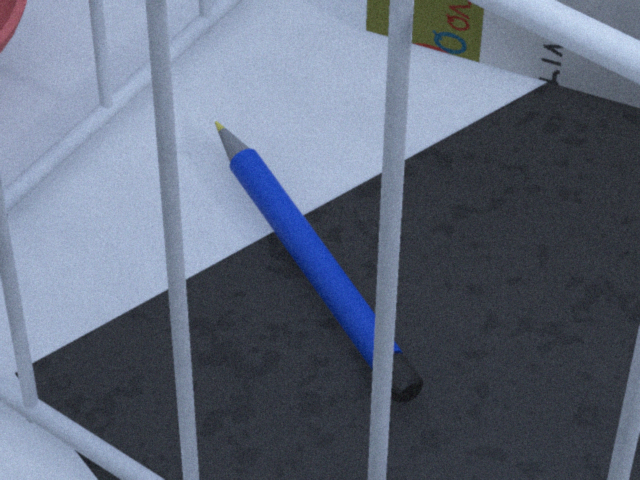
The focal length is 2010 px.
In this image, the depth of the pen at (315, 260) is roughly 0.543 m.
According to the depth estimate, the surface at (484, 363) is 0.532 m from the camera.
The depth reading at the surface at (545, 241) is 0.559 m.
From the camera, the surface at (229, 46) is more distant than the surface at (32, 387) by 0.102 m.
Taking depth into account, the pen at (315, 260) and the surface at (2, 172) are 0.099 m apart.
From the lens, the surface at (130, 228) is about 0.562 m away.
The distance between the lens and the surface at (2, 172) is 0.576 m.
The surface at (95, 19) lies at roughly 0.556 m from the camera.
